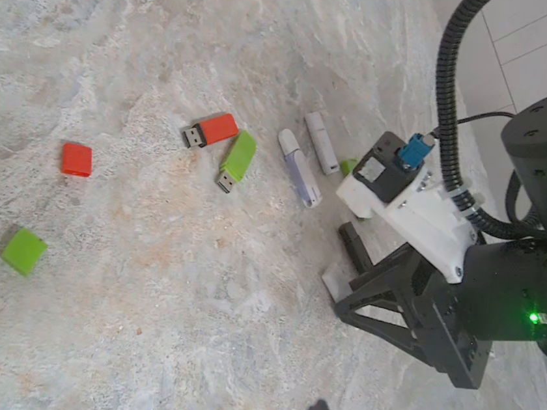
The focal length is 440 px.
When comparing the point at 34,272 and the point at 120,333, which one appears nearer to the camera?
the point at 34,272

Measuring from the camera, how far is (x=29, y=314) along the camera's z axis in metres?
0.202

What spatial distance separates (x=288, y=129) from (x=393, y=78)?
23.7 centimetres

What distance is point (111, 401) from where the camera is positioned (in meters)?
0.224

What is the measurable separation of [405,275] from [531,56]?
0.522 metres

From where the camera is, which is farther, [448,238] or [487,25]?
[487,25]

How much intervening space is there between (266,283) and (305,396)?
0.259 ft

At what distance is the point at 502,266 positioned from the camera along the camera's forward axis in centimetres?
30.0

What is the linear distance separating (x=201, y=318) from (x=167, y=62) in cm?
17.1

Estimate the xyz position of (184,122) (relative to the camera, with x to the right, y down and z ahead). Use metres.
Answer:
(-0.066, -0.055, 0.305)

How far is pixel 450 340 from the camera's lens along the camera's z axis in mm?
307

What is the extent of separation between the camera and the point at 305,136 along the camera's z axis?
0.408 meters

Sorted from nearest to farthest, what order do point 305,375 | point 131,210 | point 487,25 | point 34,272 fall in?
point 34,272, point 131,210, point 305,375, point 487,25

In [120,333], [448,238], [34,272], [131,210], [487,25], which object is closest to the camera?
[34,272]

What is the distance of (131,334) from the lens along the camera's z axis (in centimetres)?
24.1

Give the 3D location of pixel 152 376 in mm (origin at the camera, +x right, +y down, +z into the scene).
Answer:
(-70, 92, 245)

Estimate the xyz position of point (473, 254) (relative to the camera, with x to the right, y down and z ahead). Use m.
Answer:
(0.124, 0.029, 0.315)

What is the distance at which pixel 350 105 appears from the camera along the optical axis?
47.8cm

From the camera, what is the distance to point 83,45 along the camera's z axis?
256mm

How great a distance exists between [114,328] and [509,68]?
698 mm

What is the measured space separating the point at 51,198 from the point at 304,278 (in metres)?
0.207

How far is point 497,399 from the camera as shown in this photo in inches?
21.30

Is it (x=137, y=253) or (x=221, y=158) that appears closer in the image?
(x=137, y=253)
